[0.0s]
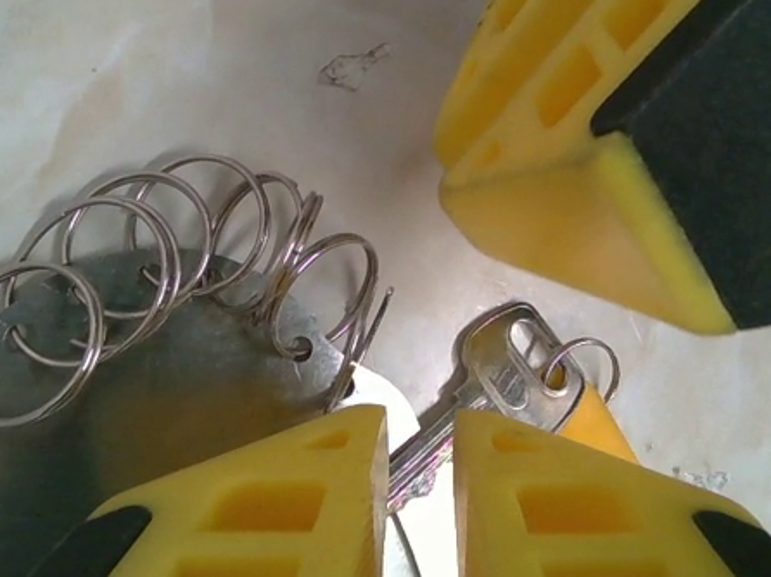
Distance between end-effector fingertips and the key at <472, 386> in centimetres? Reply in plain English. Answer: roughly 3.5 cm
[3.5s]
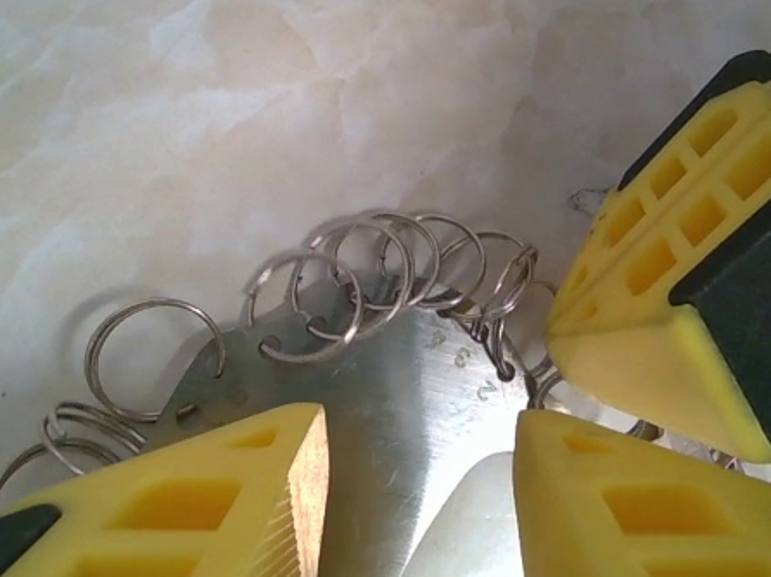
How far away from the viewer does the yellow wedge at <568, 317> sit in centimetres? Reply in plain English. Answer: Somewhere near 12.9 cm.
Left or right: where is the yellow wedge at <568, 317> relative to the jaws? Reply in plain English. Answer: My answer: right.
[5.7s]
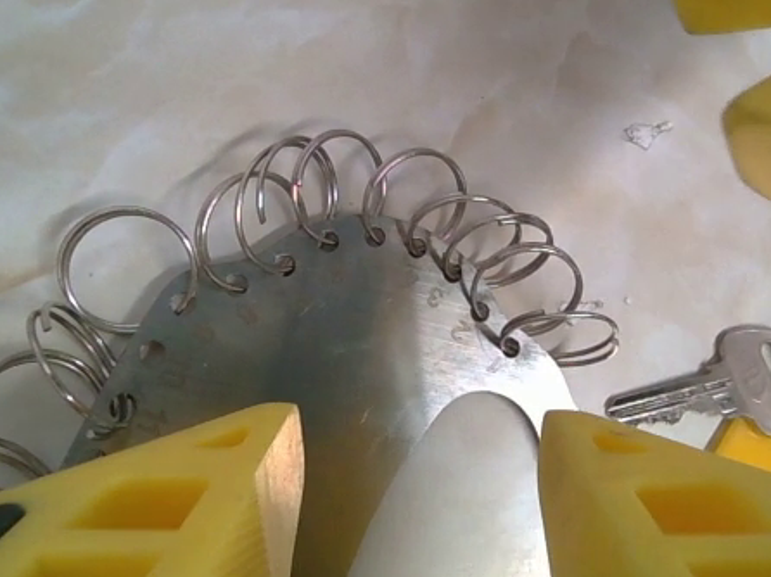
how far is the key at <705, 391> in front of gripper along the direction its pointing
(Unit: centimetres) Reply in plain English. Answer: It's 5.0 cm.
